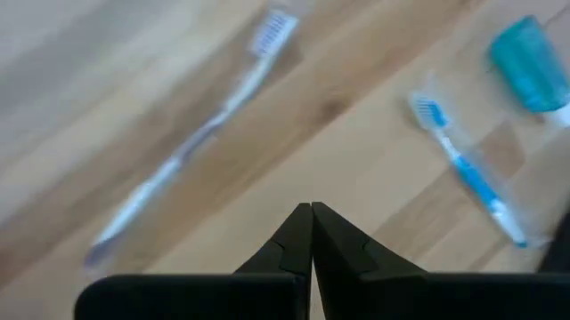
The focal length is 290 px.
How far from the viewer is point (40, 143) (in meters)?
0.16

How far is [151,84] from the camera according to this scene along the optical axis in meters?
0.17

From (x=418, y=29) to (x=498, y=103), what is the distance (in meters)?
0.09

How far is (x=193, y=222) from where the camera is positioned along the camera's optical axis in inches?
7.22

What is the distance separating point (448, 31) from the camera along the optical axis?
20.6 cm

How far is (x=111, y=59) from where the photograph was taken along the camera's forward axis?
0.16 m

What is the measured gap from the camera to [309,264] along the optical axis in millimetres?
63

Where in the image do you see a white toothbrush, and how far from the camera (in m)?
(191, 137), 0.175 m

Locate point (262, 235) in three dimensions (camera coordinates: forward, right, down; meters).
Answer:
(0.197, -0.017, 0.049)

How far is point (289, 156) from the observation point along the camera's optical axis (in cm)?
19.2

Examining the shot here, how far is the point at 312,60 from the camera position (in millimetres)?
185

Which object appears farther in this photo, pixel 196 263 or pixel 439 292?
pixel 196 263

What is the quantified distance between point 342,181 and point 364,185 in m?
0.02

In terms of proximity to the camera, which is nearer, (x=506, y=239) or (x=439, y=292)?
(x=439, y=292)

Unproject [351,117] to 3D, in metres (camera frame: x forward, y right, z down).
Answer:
(0.198, 0.044, -0.031)

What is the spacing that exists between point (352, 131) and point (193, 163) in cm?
10.7

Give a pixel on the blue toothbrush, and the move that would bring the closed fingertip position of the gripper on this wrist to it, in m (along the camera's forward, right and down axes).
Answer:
(468, 169), offset (0.117, 0.133, -0.014)

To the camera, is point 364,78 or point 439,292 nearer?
point 439,292

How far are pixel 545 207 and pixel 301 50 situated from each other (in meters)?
0.26
